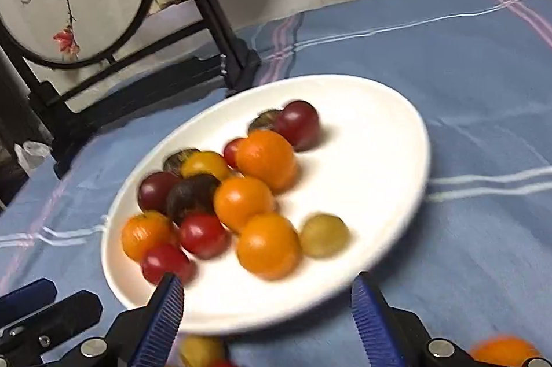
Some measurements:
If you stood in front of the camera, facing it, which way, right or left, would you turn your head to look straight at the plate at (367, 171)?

Left.

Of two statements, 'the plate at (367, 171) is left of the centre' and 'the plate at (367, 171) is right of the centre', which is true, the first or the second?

The second.

